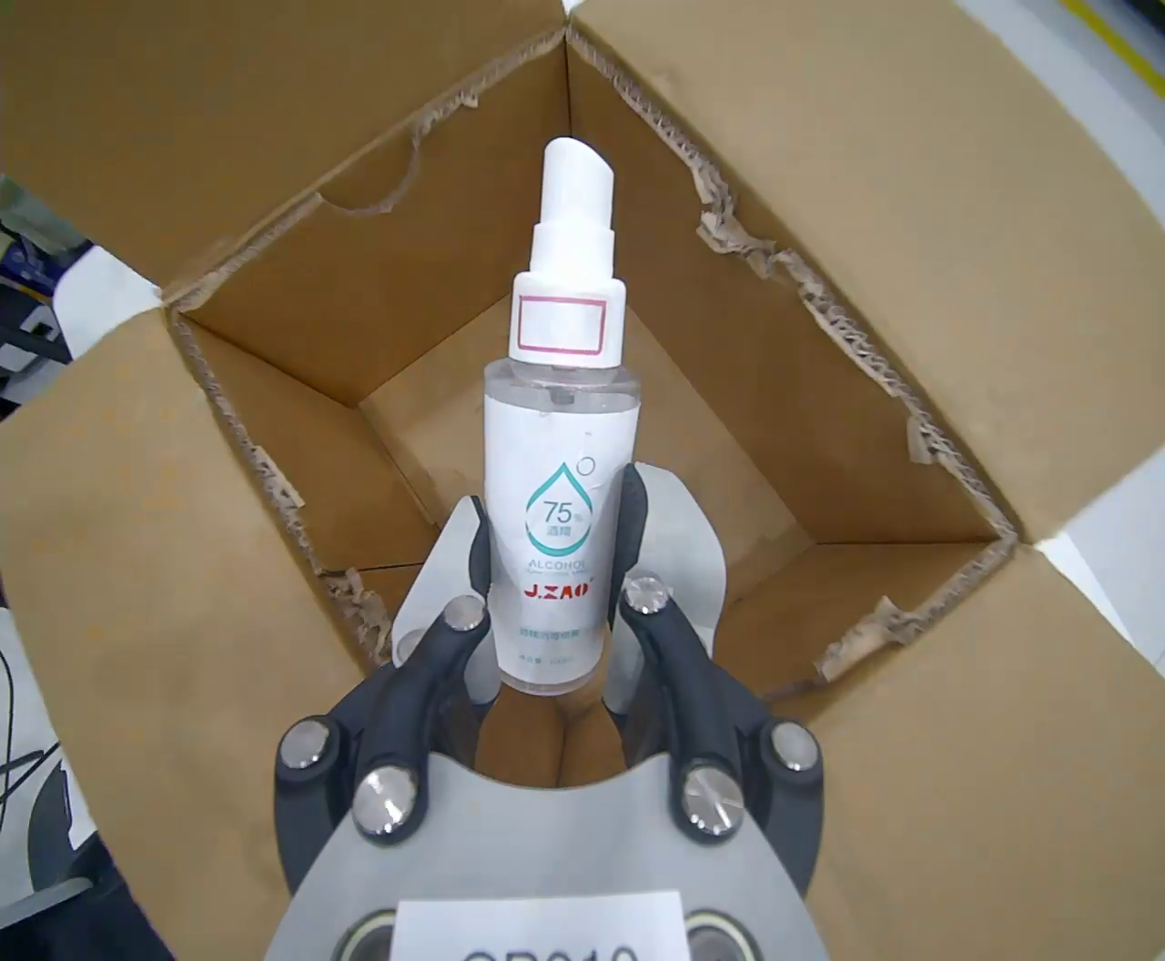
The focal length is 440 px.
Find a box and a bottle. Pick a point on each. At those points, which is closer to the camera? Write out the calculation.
Box: pixel (896, 338), depth ≈ 17.4 cm
Bottle: pixel (564, 399), depth ≈ 10.0 cm
Compare the depths: 10.0 < 17.4
Answer: bottle
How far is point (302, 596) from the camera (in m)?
0.171
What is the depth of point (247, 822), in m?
0.153
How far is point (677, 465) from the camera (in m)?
0.329
